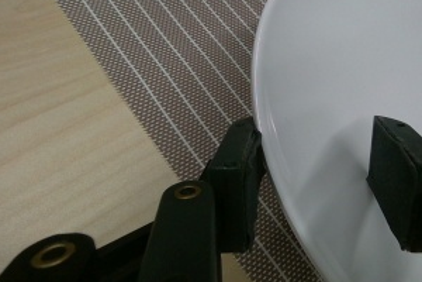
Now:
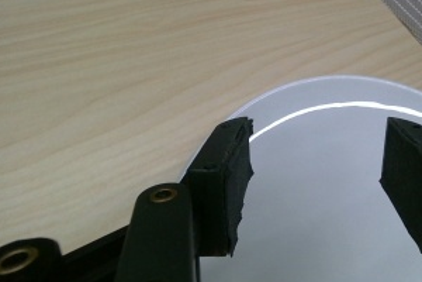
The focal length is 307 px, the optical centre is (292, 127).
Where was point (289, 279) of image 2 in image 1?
out of view
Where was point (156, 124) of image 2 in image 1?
out of view
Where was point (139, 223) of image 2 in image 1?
on the gripper
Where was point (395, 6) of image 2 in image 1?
[107, 46]
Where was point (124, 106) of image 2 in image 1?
out of view
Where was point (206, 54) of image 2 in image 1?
out of view
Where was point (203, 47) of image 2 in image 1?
out of view
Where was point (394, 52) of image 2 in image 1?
[72, 144]
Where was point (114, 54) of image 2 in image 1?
out of view
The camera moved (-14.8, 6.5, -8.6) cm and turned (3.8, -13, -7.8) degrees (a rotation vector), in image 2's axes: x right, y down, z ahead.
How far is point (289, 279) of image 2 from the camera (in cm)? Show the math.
Match in image 1: out of view, so can't triangulate
Depth by eye ≈ 14.3 cm
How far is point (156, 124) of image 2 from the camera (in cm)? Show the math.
Match in image 1: out of view, so can't triangulate
Depth by eye ≈ 17.7 cm
